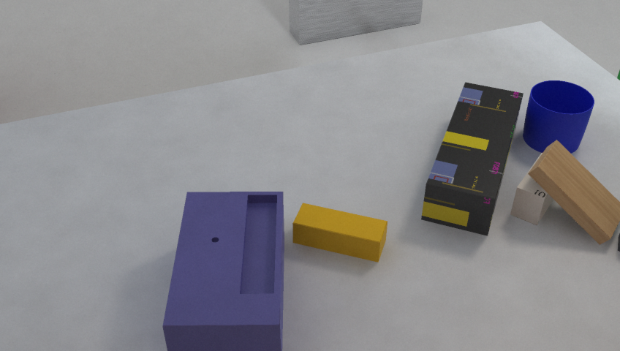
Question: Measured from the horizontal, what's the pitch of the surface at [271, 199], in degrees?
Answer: 88°.

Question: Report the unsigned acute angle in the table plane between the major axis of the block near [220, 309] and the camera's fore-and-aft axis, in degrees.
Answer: 1°.

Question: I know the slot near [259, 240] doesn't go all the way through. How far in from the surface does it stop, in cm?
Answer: 1.1 cm.

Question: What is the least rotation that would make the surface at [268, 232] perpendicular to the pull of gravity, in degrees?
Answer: 0°.

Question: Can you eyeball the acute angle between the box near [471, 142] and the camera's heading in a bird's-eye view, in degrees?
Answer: 20°.

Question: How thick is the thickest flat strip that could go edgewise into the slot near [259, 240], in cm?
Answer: 2.9 cm.

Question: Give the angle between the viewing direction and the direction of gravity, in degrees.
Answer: 51°.

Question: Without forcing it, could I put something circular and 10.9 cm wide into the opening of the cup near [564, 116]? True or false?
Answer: False.

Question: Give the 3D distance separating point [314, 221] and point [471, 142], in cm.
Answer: 20.6 cm.

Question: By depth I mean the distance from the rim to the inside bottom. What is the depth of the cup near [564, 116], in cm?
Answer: 5.7 cm.

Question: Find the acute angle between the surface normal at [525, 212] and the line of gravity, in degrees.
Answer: 90°.

